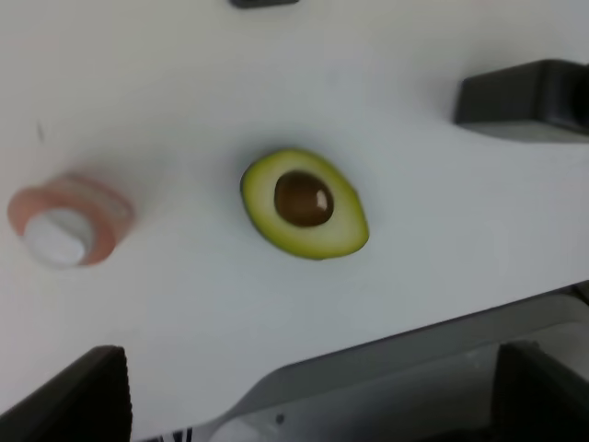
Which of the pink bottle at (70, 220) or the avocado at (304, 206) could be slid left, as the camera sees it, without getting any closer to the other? the pink bottle
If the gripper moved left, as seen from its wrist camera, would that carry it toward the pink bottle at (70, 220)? yes
